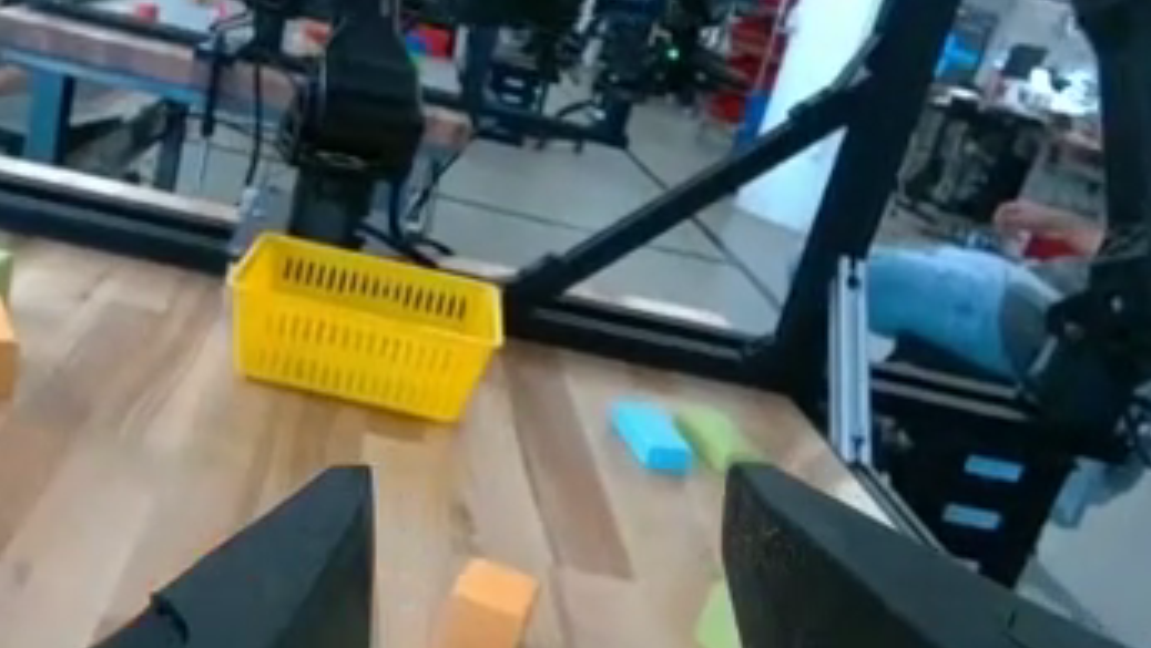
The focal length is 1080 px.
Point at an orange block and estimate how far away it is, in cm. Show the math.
Position in the image: (493, 599)
Endpoints: (444, 605), (523, 631)
Span in the image = √((523 - 444)² + (631 - 605)²) = 83 px
Physical span ≈ 3.1 cm
Distance from the camera = focal length × physical span / span in the image = 1080 × 3.1 / 83 = 40.3 cm
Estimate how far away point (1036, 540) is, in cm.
85.6
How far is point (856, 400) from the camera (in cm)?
74.1
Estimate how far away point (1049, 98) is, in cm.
398.7
